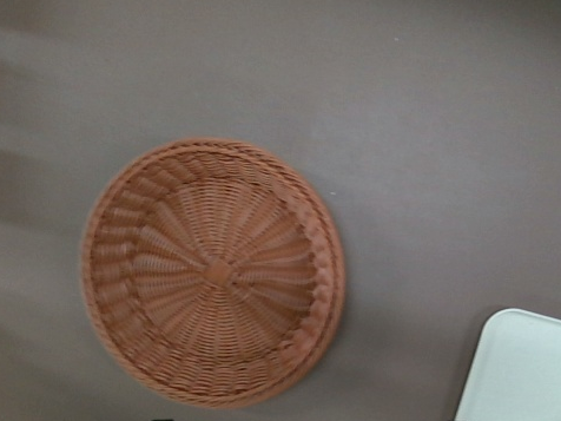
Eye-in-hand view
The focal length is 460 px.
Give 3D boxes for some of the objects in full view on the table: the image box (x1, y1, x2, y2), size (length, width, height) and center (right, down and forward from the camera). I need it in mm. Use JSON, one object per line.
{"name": "brown wicker basket", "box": [82, 138, 344, 408], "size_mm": [283, 280, 59], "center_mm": [-68, 74, 527]}

